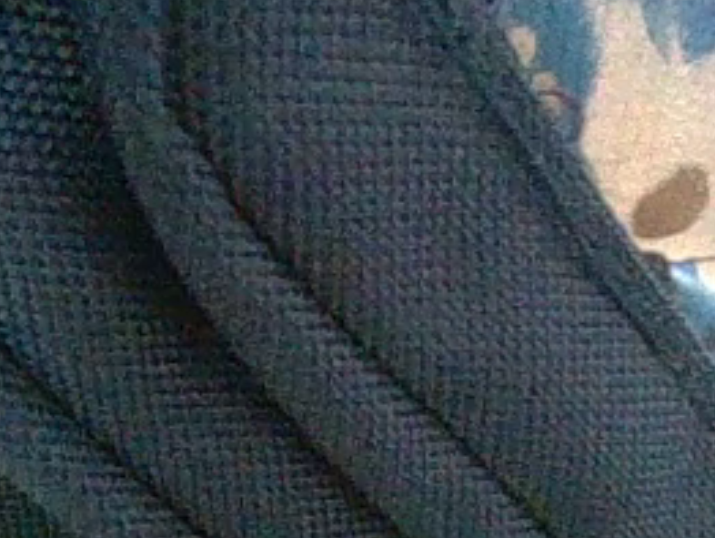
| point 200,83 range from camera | 2.9 inches |
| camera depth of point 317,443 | 3.5 inches |
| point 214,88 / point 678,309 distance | 1.9 inches |
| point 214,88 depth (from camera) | 2.9 inches |
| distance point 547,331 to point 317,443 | 0.9 inches |
